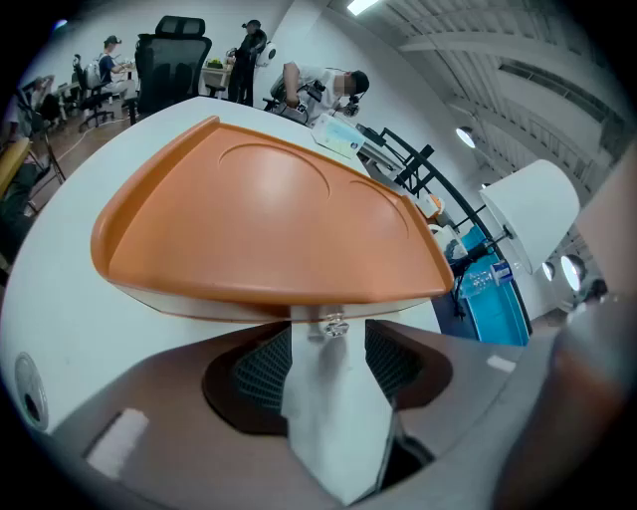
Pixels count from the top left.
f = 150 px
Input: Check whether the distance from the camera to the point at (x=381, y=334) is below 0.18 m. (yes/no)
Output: Yes
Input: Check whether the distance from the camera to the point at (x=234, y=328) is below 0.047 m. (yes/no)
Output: No
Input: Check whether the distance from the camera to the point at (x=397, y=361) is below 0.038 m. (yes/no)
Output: No
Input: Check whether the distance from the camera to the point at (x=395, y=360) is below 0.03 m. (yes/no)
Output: No
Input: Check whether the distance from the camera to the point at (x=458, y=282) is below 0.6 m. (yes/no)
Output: Yes
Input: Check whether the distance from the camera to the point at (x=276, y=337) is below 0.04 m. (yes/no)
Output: No
